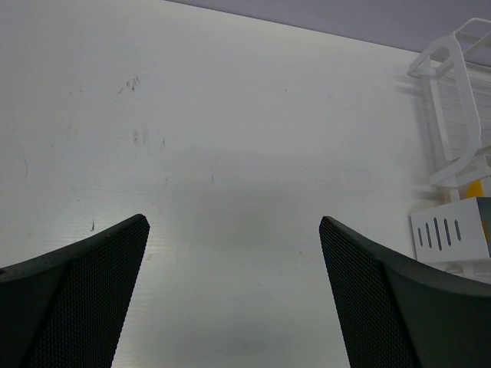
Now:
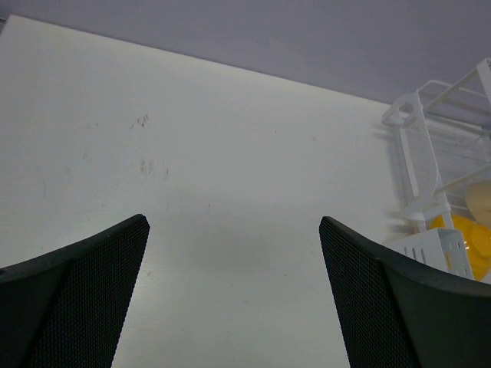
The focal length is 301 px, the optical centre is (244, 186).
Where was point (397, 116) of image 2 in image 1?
[427, 66]
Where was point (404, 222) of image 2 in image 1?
[433, 189]
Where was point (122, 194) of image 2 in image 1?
[114, 169]
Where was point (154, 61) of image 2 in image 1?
[142, 12]
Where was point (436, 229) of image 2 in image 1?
[474, 198]
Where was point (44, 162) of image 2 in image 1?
[24, 137]
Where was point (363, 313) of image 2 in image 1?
on the gripper
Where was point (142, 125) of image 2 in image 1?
[132, 88]
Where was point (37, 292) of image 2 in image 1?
on the gripper
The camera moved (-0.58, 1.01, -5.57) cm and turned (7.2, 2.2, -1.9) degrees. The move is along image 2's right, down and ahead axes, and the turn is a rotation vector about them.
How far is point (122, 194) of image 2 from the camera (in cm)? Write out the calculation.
Match in image 1: (114, 169)
Lens distortion: small
With the camera's turn undone = (114, 169) rotated by (-7.2, -2.2, 1.9) degrees = (100, 202)
Shift in x = 100 - 122 = -22 px
Pixels from centre = 100 - 244 = -144 px
Depth = (focal length × move right - pixels from centre × move ahead) / shift = (301 × (-0.58) - (-144) × (-5.57)) / (-22) = (-174.58 - 802.08) / (-22) = -976.66 / (-22) = 44.4 cm
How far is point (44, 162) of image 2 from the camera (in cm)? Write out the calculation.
Match in image 1: (24, 137)
Lens distortion: small
With the camera's turn undone = (24, 137) rotated by (-7.2, -2.2, 1.9) degrees = (10, 167)
Shift in x = 10 - 44 = -34 px
Pixels from centre = 10 - 244 = -234 px
Depth = (focal length × move right - pixels from centre × move ahead) / shift = (301 × (-0.58) - (-234) × (-5.57)) / (-34) = (-174.58 - 1303.38) / (-34) = -1477.96 / (-34) = 43.5 cm
